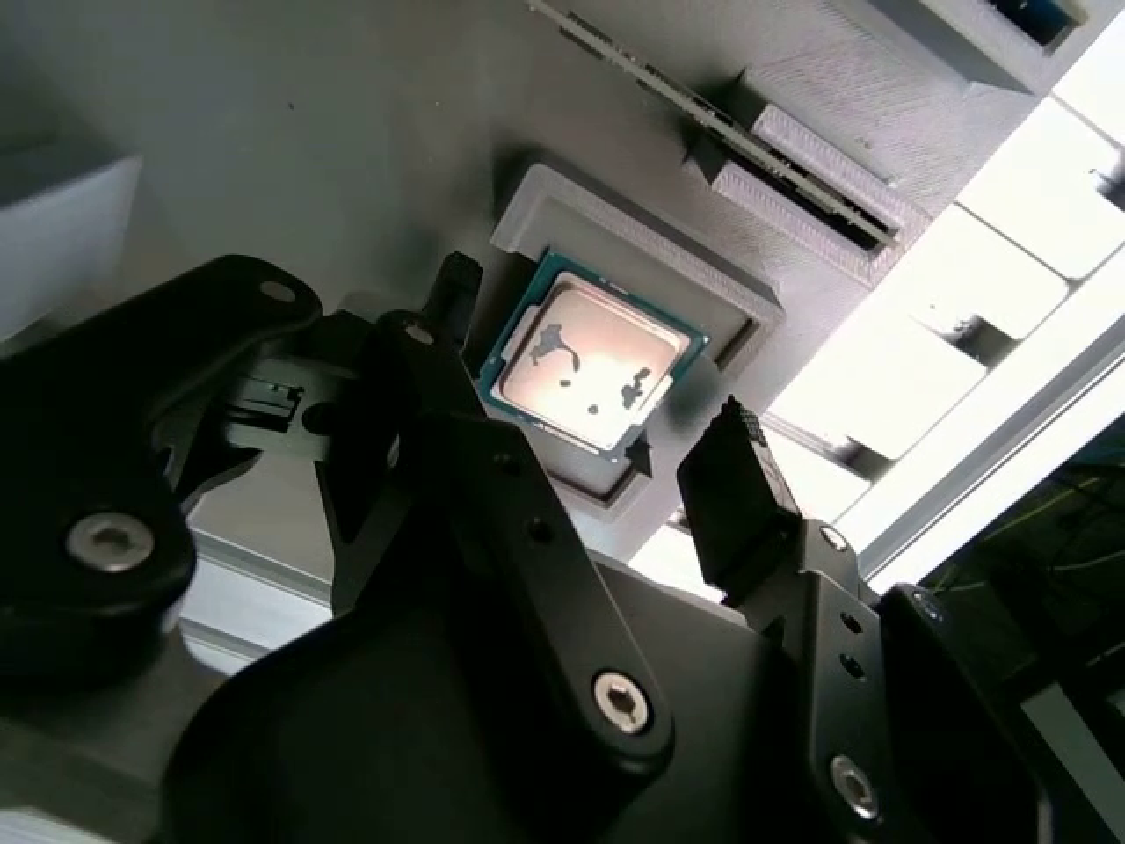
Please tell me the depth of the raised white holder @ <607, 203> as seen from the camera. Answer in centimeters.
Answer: about 12.9 cm
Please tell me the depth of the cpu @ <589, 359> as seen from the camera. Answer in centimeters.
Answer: about 14.2 cm
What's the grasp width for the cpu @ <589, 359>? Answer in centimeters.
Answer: about 3.6 cm
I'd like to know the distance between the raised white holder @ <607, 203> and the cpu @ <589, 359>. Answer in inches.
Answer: about 1.2 in
